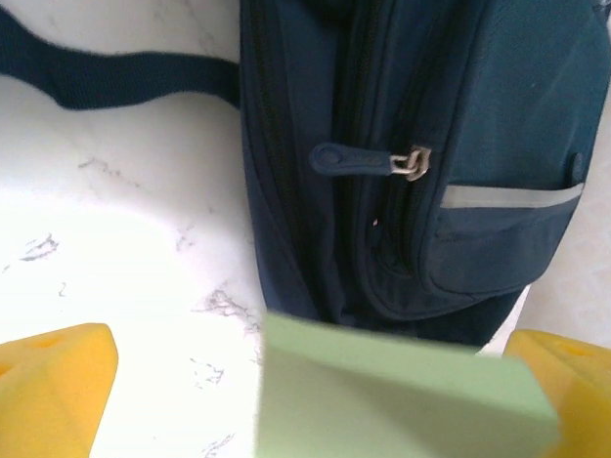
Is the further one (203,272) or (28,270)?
(203,272)

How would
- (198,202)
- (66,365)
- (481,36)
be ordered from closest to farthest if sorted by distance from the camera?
1. (66,365)
2. (481,36)
3. (198,202)

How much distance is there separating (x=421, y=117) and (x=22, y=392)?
0.457 feet

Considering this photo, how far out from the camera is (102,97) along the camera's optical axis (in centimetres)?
13.9

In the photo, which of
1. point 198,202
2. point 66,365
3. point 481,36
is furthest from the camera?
point 198,202

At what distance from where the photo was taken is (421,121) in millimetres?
142

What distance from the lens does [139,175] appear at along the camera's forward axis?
160 millimetres

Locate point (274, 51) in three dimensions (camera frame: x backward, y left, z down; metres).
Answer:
(-0.131, 0.011, -0.061)

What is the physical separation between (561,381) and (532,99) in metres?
0.16

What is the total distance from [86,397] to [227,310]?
12.6cm

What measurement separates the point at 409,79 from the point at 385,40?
1.7 centimetres

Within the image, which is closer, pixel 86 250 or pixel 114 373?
pixel 114 373

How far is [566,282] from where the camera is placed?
1.972 ft

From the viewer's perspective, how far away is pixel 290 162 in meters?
0.14

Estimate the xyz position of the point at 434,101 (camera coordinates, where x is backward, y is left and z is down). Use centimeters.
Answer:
(-13.9, -4.7, -4.7)

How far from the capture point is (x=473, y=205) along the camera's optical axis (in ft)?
0.55

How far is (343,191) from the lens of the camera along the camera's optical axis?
15.5 centimetres

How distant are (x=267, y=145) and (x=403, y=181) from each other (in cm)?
5.5

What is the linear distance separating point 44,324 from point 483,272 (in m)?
0.20

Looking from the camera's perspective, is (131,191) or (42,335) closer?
(42,335)

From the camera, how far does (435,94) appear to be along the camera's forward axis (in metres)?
0.14

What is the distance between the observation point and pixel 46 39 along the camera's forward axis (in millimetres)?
128

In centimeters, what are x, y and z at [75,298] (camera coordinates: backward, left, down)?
(-15.5, 9.5, 2.9)
